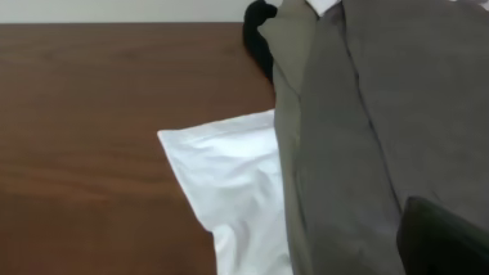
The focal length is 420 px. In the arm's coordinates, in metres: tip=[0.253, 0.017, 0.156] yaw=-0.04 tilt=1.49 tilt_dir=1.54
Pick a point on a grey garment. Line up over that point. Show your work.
Grey garment: at (454, 93)
Spot straight below the gripper: below the picture
Gap right in the picture ≈ 0.223 m
Gap up in the picture ≈ 0.248 m
Picture right, in the arm's axes = (cos(yaw), sin(yaw)) = (cos(-0.04), sin(-0.04)) = (0.999, -0.040)
Picture up, in the arm's axes = (-sin(yaw), cos(yaw)) = (0.040, 0.999)
Move = gap right × picture right + gap up × picture up = 0.223 × (0.999, -0.040) + 0.248 × (0.040, 0.999) = (0.233, 0.239) m
New position = tip + move = (0.253, 0.017) + (0.233, 0.239) = (0.486, 0.256) m
Distance to move = √(0.233² + 0.239²) = 0.334 m
Already lined up (within 0.02 m)? 0.334 ≥ 0.02, so no
